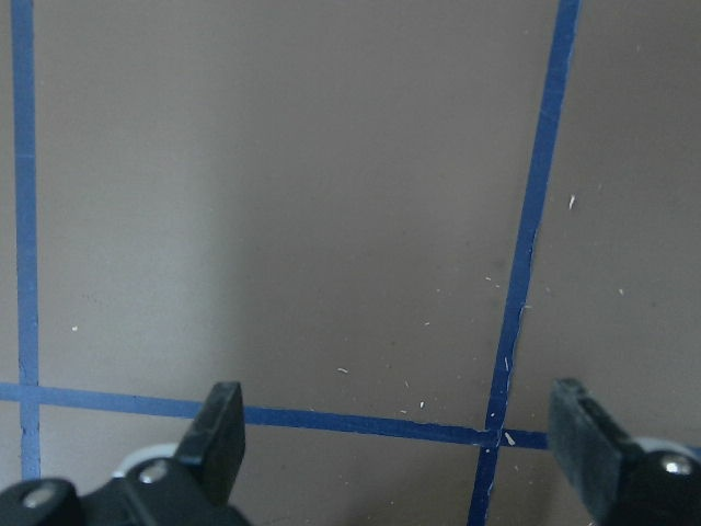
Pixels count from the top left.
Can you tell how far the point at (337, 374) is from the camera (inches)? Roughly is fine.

10 in

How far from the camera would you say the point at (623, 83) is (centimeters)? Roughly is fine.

23 cm

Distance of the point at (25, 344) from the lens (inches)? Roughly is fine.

10 in

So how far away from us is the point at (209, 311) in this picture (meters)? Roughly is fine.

0.25 m

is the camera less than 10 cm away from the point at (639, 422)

no

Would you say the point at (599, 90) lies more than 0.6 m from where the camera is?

no

